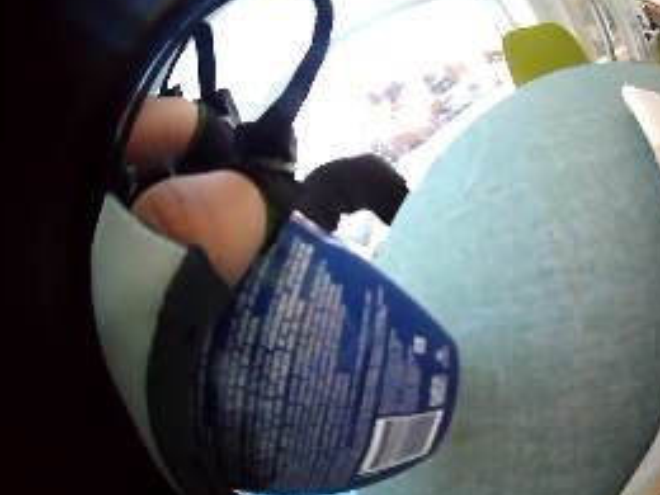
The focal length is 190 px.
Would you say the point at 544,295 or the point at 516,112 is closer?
the point at 544,295

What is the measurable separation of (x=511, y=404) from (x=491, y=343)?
0.04m

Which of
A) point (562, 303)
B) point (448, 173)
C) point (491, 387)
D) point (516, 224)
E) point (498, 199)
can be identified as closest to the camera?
point (562, 303)

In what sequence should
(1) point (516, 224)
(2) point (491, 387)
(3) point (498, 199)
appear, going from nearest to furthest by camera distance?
1. (2) point (491, 387)
2. (1) point (516, 224)
3. (3) point (498, 199)

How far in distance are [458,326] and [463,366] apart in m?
0.03

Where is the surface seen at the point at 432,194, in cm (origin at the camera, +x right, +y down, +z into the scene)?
(14.4, -8.0, 24.5)

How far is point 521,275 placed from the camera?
0.08m

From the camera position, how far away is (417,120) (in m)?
1.32

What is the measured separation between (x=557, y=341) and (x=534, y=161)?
0.519ft

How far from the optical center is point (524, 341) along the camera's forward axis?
0.07m

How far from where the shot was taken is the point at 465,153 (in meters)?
0.21

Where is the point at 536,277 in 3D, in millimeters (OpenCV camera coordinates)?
(125, 20, 72)

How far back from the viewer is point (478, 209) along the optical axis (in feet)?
0.48

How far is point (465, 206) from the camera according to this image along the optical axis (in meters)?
0.17

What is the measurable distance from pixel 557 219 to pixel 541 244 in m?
0.02

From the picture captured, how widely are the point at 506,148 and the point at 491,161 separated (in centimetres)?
2.4

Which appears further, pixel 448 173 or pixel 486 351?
pixel 448 173

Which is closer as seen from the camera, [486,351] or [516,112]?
[486,351]

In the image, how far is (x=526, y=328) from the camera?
6.7 cm

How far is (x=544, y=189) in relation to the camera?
3.19 inches

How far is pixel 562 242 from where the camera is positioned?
5.9cm

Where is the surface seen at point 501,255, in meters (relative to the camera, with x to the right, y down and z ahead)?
(0.126, 0.006, 0.105)

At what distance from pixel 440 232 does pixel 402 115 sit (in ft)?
5.75
